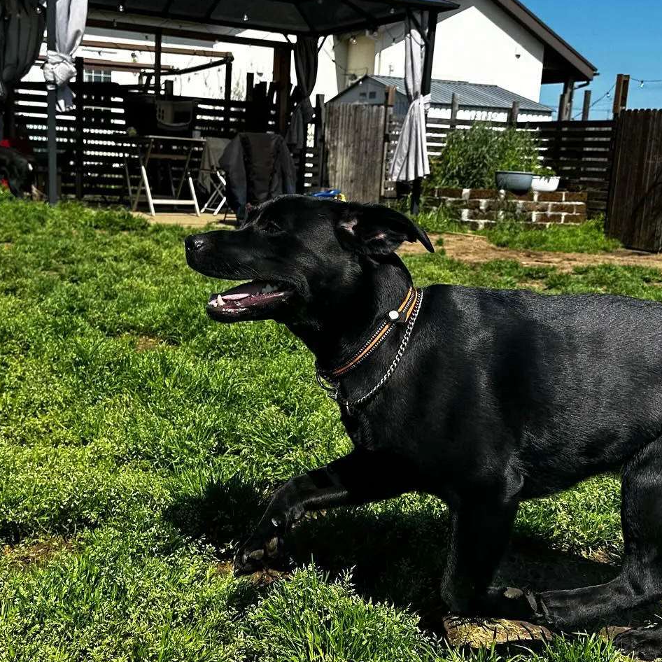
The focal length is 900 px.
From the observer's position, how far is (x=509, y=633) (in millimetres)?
3071

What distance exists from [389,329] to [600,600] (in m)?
1.06

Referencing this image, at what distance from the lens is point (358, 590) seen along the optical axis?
3236 millimetres

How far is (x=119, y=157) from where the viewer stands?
16.5 metres

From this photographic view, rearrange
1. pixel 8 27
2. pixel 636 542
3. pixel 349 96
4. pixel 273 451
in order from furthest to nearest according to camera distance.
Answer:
pixel 349 96
pixel 8 27
pixel 273 451
pixel 636 542

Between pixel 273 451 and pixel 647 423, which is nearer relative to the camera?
pixel 647 423

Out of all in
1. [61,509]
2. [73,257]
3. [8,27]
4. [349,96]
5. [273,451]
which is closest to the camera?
[61,509]

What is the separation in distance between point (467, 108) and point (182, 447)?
2391 centimetres

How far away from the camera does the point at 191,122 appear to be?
1603 centimetres

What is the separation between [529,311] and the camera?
9.82 feet

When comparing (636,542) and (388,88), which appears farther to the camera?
(388,88)

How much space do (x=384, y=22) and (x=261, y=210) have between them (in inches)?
580

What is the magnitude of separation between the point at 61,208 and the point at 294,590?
1059cm

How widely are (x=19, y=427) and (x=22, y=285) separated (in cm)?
338

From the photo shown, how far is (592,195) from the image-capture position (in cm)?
1634

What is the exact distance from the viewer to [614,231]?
49.9 feet

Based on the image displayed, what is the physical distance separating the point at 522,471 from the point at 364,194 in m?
14.7

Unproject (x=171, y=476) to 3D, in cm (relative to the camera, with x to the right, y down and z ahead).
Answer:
(-72, 65, 398)

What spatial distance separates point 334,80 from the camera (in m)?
29.4

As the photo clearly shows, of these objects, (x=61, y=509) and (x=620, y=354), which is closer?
(x=620, y=354)

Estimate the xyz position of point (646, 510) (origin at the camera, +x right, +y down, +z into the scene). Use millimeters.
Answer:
(954, 545, 2767)

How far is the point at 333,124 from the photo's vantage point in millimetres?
17009

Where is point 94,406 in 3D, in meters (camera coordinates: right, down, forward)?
(-1.29, 0.41, 4.84)
